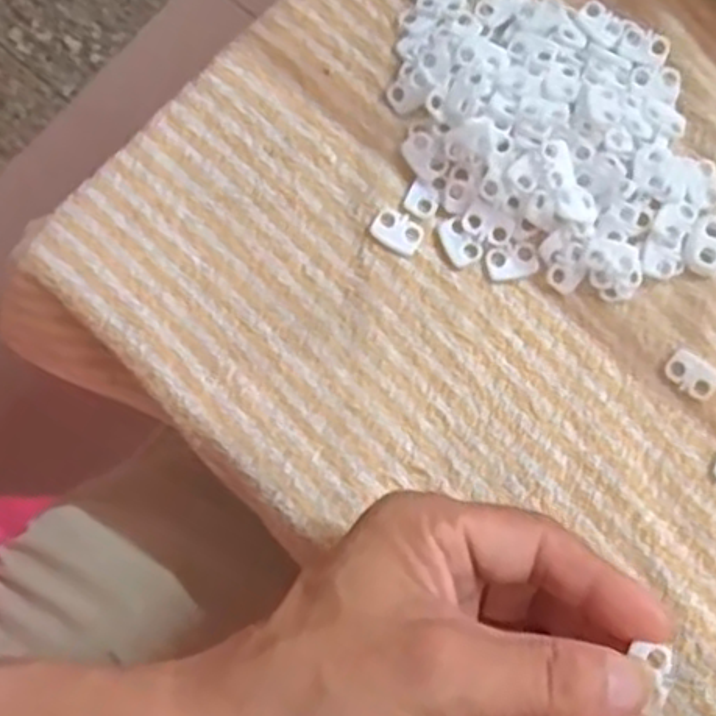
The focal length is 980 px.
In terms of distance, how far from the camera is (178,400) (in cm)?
34.4

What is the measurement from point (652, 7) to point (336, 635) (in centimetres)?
26.0

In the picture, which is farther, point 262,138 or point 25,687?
point 262,138

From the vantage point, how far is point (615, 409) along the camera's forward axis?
0.34 m

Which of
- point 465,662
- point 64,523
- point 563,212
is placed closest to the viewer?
point 465,662

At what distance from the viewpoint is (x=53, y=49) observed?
0.91 meters

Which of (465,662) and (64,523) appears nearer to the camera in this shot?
(465,662)

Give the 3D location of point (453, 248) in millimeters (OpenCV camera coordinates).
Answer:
(34, -39, 347)

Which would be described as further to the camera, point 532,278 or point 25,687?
point 532,278

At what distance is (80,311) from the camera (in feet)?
1.15

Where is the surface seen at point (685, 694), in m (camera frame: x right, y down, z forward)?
(0.107, 0.109, 0.321)

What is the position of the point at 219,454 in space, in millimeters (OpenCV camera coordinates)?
(-48, 33, 343)

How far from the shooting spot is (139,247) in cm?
35.4

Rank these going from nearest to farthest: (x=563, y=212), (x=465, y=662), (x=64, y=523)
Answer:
(x=465, y=662)
(x=563, y=212)
(x=64, y=523)

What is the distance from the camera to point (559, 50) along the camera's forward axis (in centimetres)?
35.1

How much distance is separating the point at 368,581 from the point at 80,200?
0.18m

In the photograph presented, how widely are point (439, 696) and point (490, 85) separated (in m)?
0.21

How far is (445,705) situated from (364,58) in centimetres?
23.1

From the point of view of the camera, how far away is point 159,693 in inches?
10.25

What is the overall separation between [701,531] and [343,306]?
14.4 centimetres

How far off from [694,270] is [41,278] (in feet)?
0.77

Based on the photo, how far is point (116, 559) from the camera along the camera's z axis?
1.231 ft

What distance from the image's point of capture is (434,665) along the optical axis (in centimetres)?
24.8
